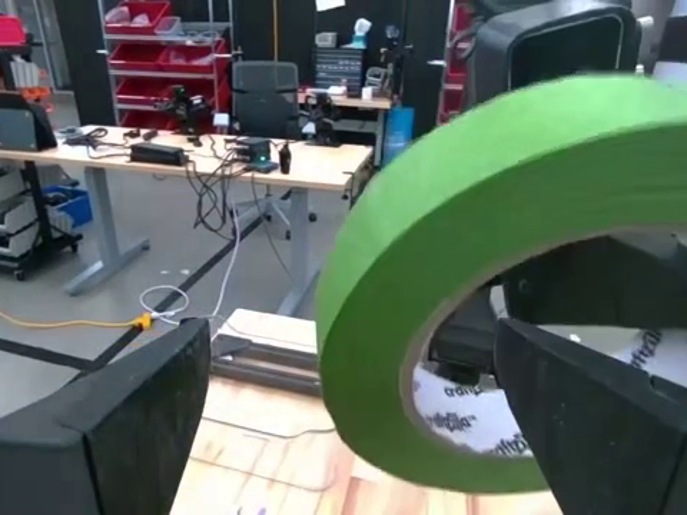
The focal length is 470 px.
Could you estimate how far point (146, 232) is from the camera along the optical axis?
3.318m

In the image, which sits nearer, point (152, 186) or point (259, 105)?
point (259, 105)

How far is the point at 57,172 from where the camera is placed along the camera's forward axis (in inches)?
112.32

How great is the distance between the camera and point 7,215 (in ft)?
8.174

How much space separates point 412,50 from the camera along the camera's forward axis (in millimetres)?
4220

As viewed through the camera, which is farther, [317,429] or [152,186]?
[152,186]

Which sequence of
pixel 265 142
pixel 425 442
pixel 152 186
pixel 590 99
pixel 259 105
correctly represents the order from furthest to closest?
pixel 152 186, pixel 259 105, pixel 265 142, pixel 425 442, pixel 590 99

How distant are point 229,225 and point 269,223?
0.303 meters

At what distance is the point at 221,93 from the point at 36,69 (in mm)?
2253

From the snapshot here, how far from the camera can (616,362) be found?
0.272 ft

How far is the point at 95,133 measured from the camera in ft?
7.956

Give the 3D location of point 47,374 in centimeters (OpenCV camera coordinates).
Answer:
(-127.5, 50.3, 190.6)

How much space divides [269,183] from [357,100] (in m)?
2.474

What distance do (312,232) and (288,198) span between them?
0.414 metres

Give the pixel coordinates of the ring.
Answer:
(455, 245)

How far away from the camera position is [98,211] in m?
2.641

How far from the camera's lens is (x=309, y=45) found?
454.5 cm

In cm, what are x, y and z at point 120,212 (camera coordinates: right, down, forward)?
(-178.9, -36.3, 361.1)
